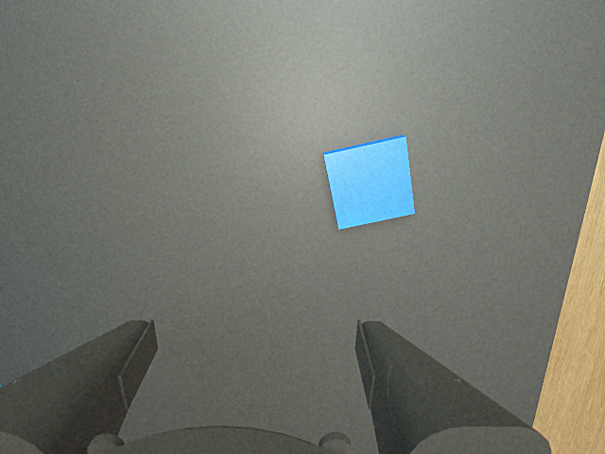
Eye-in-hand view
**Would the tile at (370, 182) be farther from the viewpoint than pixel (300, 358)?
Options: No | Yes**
No

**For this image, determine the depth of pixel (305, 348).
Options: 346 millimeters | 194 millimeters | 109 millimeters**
346 millimeters

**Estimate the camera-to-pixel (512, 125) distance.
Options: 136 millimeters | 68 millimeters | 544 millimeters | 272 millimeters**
272 millimeters

